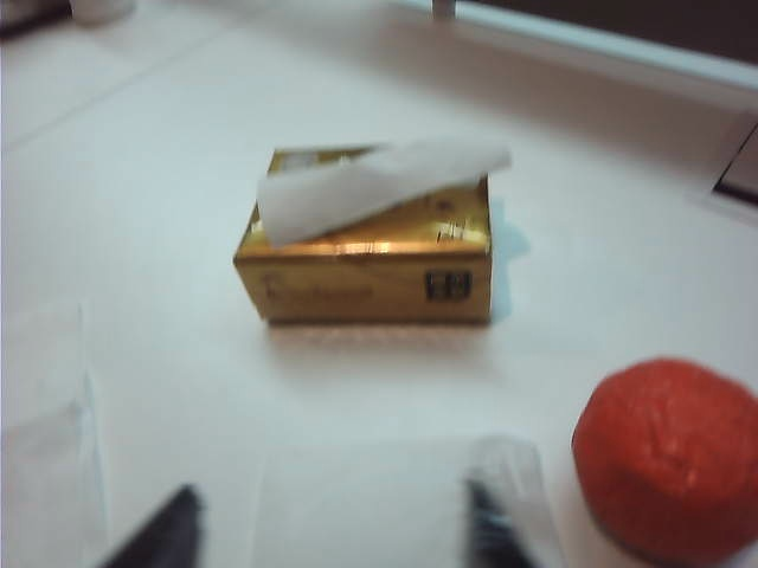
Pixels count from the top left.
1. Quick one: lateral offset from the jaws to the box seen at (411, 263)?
Should be 0.7 in right.
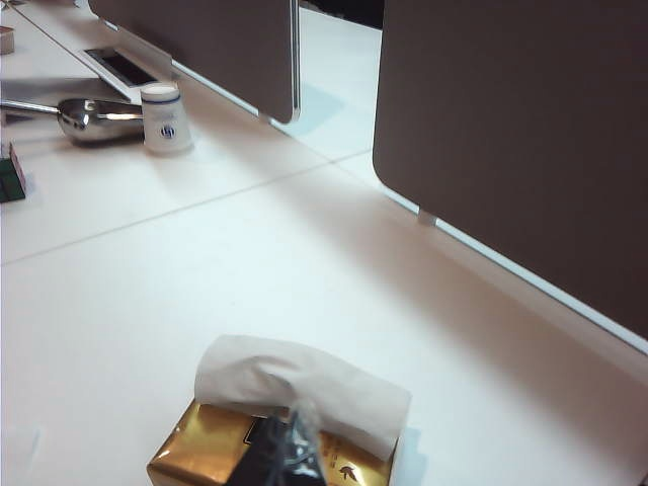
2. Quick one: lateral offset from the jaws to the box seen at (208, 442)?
Should be 2.5 in left.
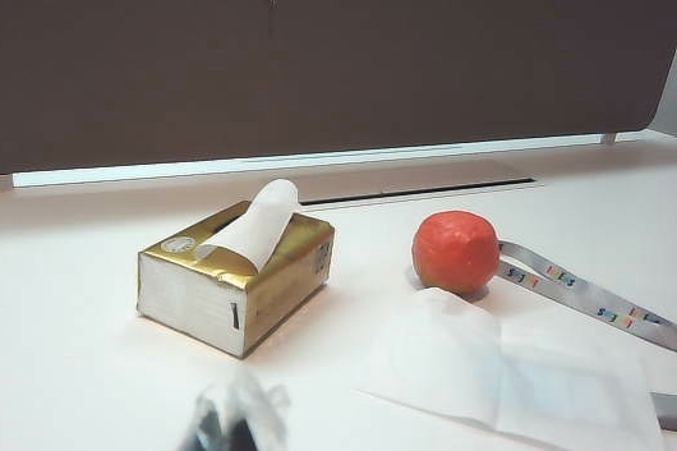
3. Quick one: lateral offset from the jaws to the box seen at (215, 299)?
Should be 1.4 in left.
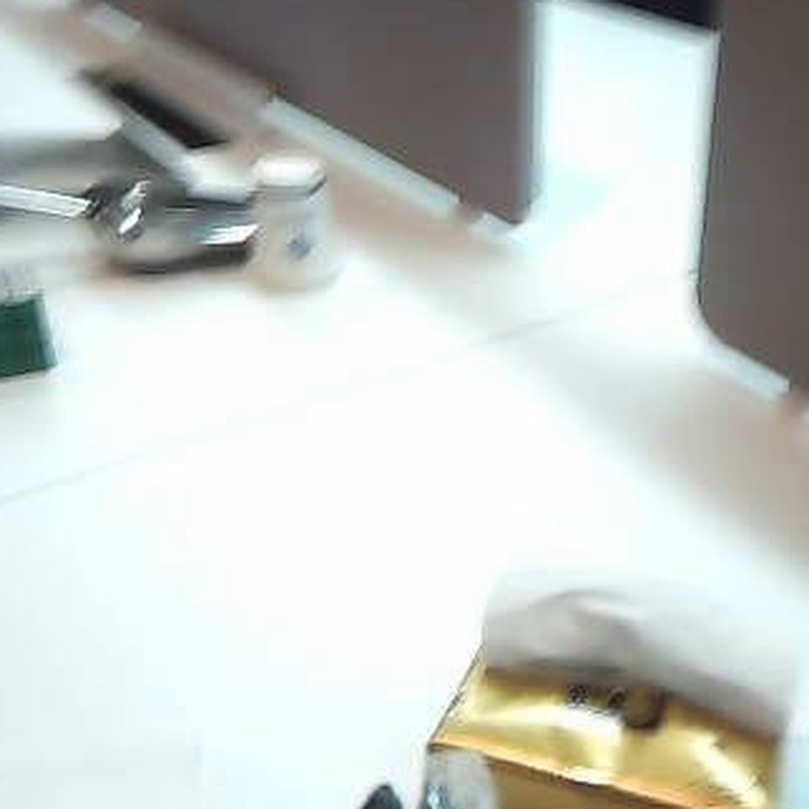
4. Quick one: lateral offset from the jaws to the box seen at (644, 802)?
Should be 2.0 in right.
